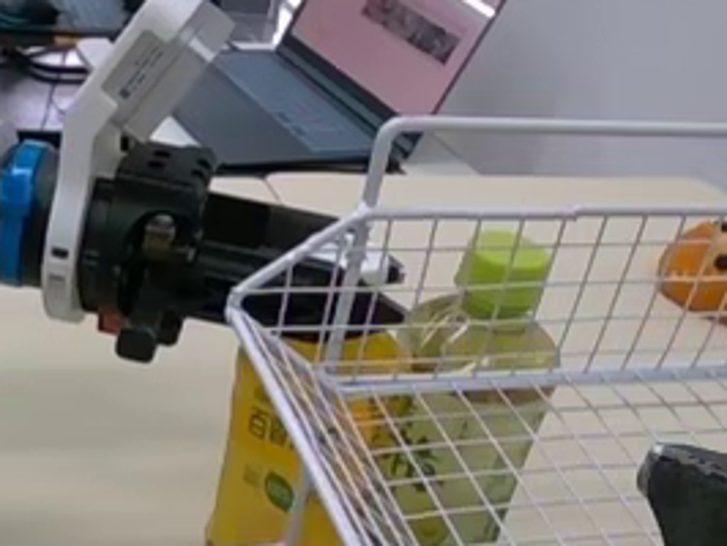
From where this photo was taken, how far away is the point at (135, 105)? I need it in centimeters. Around 35.9 centimeters
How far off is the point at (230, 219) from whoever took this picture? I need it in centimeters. Around 38.5 centimeters
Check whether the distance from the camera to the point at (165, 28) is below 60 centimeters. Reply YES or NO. YES
